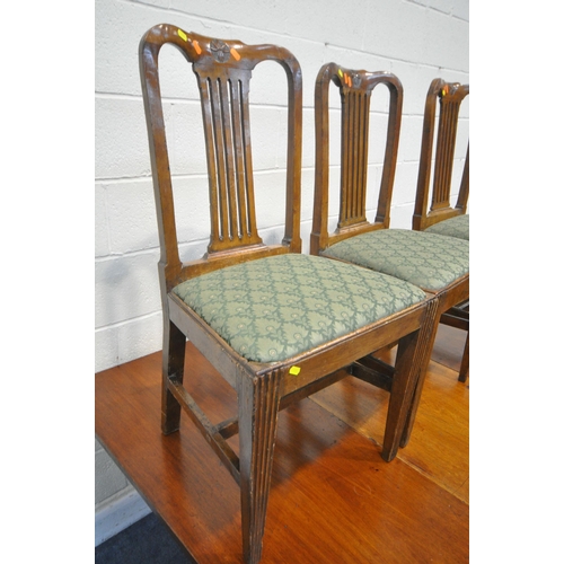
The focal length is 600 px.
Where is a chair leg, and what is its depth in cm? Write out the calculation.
Pixel: (422, 367)
Endpoints: (403, 447), (435, 301)
Apparent size = √((435 - 403)² + (447 - 301)²) = 149 px
Physical size ≈ 32.7 cm
Depth = focal length × physical size / apparent size = 600 × 32.7 / 149 = 131.7 cm
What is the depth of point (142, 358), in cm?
168.6
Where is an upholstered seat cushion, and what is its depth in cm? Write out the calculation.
Pixel: (292, 303)
Endpoints: (186, 303), (423, 294)
Apparent size = √((423 - 186)² + (303 - 294)²) = 237 px
Physical size ≈ 45.5 cm
Depth = focal length × physical size / apparent size = 600 × 45.5 / 237 = 115.2 cm
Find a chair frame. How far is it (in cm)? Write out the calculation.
Pixel: (358, 178)
Endpoints: (334, 63), (408, 439)
Apparent size = √((408 - 334)² + (439 - 63)²) = 383 px
Physical size ≈ 99.7 cm
Depth = focal length × physical size / apparent size = 600 × 99.7 / 383 = 156.2 cm
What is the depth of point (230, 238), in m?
1.365
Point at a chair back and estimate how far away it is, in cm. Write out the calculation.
Pixel: (221, 149)
Endpoints: (212, 38), (228, 264)
Apparent size = √((228 - 212)² + (264 - 38)²) = 227 px
Physical size ≈ 49.1 cm
Depth = focal length × physical size / apparent size = 600 × 49.1 / 227 = 129.8 cm
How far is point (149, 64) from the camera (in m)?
1.139
